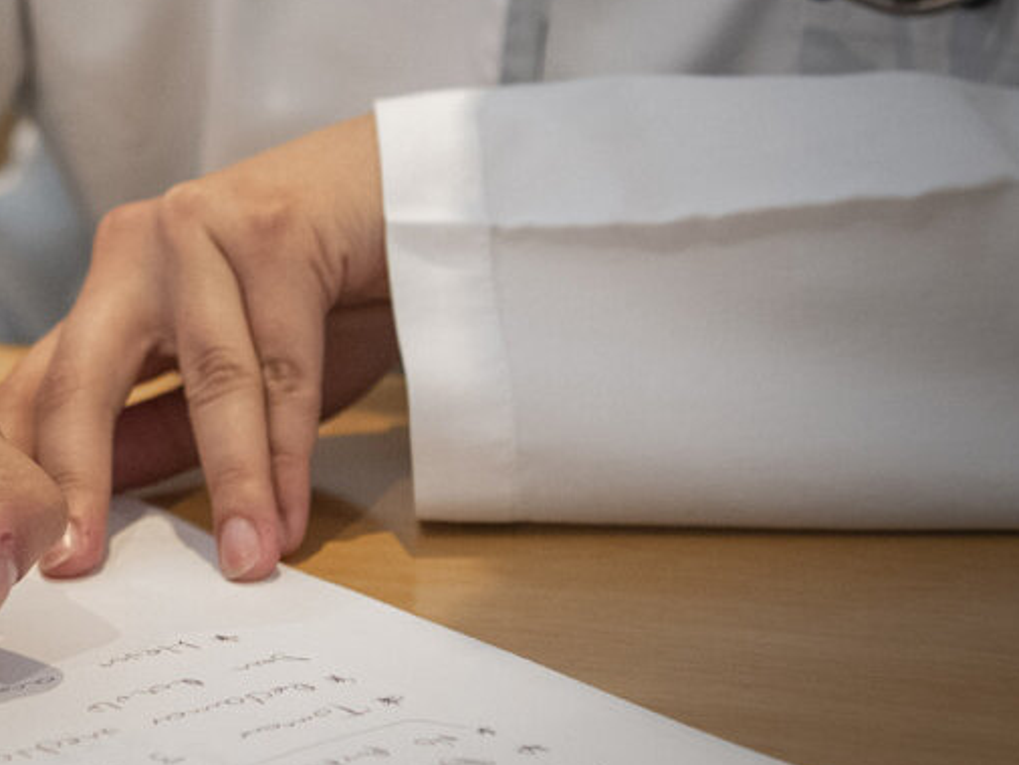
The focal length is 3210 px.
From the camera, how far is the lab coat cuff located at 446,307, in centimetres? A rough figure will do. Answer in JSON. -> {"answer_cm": 70}
